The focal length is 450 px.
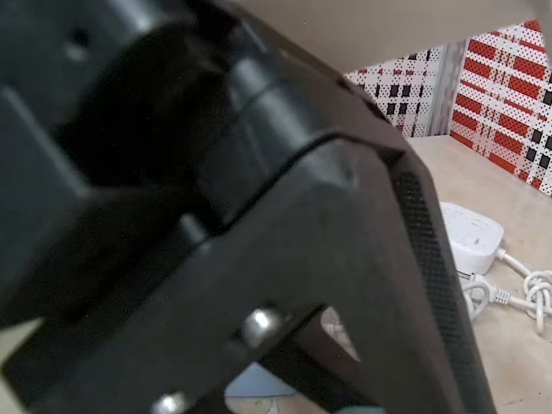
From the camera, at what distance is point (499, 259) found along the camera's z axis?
49.5 cm

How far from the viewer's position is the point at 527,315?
0.41m

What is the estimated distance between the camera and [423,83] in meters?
0.86

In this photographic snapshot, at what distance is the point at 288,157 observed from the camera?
0.06 meters

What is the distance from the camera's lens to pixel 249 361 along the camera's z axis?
0.239 feet

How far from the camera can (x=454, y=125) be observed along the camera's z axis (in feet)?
2.91

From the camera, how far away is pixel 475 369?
0.333 feet

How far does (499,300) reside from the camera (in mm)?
411

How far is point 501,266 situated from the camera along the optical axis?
1.592 ft
